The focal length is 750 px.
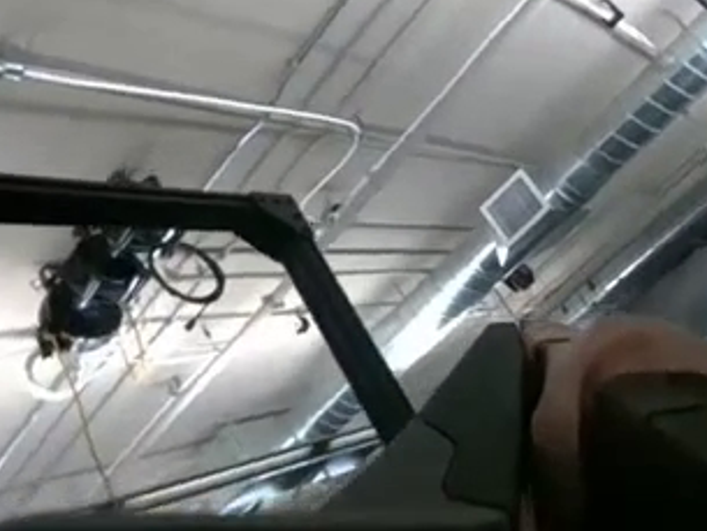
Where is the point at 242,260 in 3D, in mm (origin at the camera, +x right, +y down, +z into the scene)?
(-522, -27, 3715)

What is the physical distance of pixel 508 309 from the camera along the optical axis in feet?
16.27

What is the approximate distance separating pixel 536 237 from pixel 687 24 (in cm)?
143.6

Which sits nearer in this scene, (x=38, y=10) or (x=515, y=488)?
(x=515, y=488)

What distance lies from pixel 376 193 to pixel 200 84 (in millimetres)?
1317

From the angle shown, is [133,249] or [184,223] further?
[133,249]

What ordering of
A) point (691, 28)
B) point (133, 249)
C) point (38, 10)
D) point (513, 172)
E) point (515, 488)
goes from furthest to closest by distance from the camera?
point (513, 172), point (691, 28), point (133, 249), point (38, 10), point (515, 488)

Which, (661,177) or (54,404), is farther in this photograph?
(661,177)

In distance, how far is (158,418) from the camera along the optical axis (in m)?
4.55

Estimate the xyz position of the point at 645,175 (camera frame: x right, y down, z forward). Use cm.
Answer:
(177.4, -54.6, 434.5)

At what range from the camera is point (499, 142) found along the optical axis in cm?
391.2

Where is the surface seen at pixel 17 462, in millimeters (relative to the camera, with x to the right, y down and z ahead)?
(-1746, 1029, 4229)

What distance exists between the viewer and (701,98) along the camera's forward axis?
151.43 inches

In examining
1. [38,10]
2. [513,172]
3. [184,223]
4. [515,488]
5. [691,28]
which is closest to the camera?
[515,488]

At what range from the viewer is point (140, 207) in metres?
0.71

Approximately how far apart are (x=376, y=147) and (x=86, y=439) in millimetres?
2323

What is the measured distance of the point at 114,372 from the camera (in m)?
3.96

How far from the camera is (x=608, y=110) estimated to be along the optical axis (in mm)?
3994

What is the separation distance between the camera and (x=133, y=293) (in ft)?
10.22

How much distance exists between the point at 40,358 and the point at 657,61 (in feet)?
11.00

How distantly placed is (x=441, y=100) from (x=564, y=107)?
0.93 m

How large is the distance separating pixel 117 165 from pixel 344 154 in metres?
1.01

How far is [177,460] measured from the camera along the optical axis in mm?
5178
